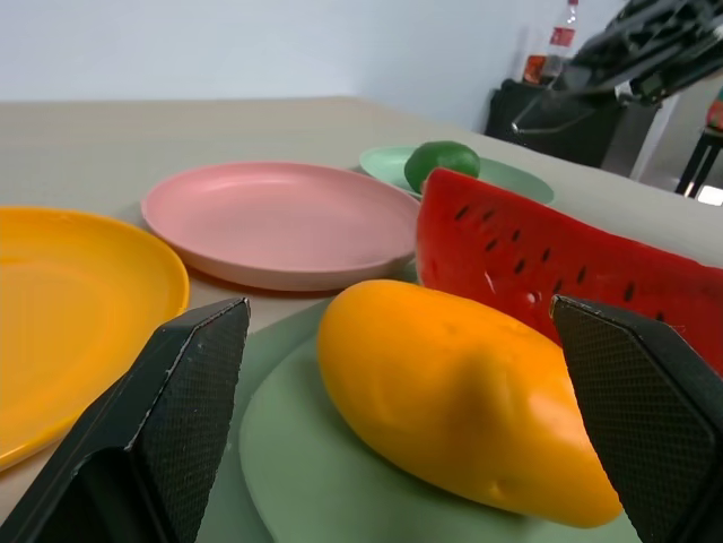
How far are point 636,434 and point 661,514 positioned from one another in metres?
0.011

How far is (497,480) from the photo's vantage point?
4.70 inches

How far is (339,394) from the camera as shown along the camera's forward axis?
0.471 ft

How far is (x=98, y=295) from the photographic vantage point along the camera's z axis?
22.5 centimetres

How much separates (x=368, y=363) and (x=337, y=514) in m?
0.048

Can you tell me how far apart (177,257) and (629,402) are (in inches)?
8.44

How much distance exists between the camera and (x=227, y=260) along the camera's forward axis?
234mm

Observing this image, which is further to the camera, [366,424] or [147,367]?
[366,424]

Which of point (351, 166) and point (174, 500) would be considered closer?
point (174, 500)

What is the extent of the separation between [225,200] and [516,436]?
289mm

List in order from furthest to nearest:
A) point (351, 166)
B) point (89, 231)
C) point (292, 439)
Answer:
point (351, 166), point (89, 231), point (292, 439)

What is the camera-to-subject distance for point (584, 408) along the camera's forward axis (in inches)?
3.54

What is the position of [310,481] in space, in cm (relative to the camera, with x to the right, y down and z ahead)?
(-1.7, 6.9, 14.6)

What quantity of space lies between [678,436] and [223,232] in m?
0.280

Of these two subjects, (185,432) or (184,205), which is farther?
(184,205)

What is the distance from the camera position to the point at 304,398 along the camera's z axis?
17.8cm

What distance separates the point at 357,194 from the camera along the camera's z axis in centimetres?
38.0

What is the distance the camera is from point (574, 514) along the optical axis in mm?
115

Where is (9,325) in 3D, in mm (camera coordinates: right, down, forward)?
(-162, 24, 201)

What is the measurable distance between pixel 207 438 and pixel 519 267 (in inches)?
6.00

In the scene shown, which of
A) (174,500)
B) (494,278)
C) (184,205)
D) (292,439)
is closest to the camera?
(174,500)

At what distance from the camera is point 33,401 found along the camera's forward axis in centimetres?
16.6

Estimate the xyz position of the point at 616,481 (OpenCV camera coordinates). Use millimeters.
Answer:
(45, 37, 78)
